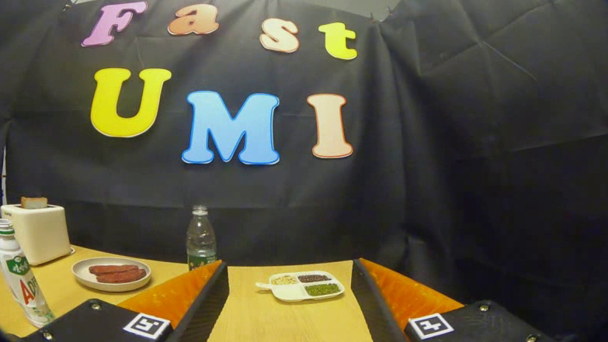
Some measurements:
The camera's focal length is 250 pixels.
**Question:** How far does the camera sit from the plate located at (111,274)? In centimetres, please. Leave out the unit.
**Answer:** 36.7

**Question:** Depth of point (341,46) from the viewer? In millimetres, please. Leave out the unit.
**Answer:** 1099

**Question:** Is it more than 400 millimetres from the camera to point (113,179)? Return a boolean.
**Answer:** True

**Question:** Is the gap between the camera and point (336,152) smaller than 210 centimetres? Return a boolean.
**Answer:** True

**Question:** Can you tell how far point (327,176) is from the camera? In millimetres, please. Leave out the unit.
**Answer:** 975

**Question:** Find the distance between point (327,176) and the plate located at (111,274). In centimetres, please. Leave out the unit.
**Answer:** 80.7

